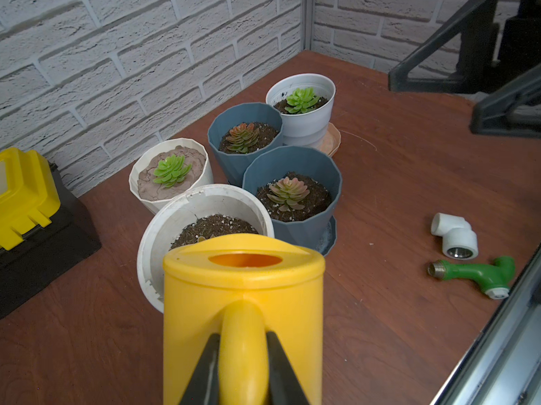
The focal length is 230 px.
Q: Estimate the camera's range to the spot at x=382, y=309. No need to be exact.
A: 34 centimeters
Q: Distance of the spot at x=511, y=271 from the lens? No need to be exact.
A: 34 centimeters
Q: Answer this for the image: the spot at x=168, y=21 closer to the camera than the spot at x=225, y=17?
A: Yes
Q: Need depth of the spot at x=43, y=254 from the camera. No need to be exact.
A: 35 centimeters
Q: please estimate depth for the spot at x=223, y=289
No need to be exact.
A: 7 centimeters
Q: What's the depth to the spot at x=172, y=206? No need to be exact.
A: 30 centimeters
